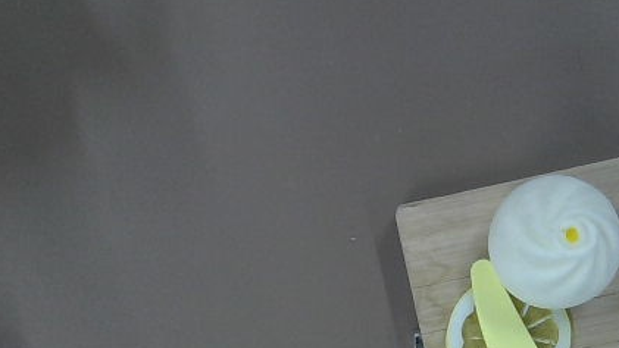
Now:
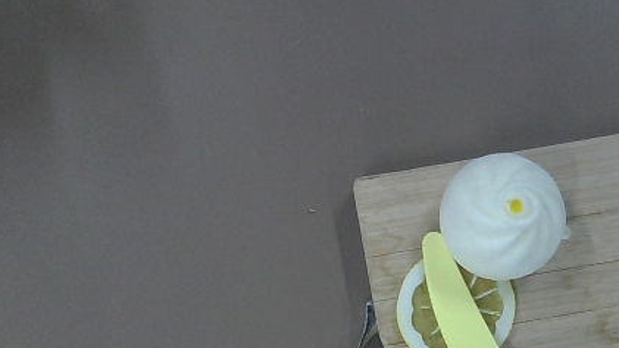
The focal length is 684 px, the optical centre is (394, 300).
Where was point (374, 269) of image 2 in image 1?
[420, 300]
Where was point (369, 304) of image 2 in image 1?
[417, 336]
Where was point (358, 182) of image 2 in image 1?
[400, 210]
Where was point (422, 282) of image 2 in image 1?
[472, 313]
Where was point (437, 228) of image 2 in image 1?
[486, 255]
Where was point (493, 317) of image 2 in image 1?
[548, 346]
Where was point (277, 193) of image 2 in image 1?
[316, 222]
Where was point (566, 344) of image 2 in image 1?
out of view
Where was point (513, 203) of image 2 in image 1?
[569, 232]
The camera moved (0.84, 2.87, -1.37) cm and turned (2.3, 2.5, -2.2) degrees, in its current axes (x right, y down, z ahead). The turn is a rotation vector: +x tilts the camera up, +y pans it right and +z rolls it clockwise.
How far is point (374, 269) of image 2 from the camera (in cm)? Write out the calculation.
In image 1: (420, 300)
Lens distortion: small
Without the rotation = (420, 300) rotated by (-2.3, -2.5, 2.2) degrees = (390, 328)
Parallax in y = 328 − 269 = 59 px
Pixels from centre = 328 − 300 = 28 px
Depth = (focal length × move down − pixels from centre × move ahead) ÷ parallax = (684 × 2.87 − 28 × (-1.37)) ÷ 59 = (1963.08 − (-38.36)) ÷ 59 = 2001.44 ÷ 59 = 33.9 cm
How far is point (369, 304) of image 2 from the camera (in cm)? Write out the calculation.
In image 1: (417, 336)
Lens distortion: small
Without the rotation = (417, 336) rotated by (-2.3, -2.5, 2.2) degrees = (385, 364)
Parallax in y = 364 − 304 = 60 px
Pixels from centre = 364 − 300 = 64 px
Depth = (focal length × move down − pixels from centre × move ahead) ÷ parallax = (684 × 2.87 − 64 × (-1.37)) ÷ 60 = (1963.08 − (-87.68)) ÷ 60 = 2050.76 ÷ 60 = 34.2 cm
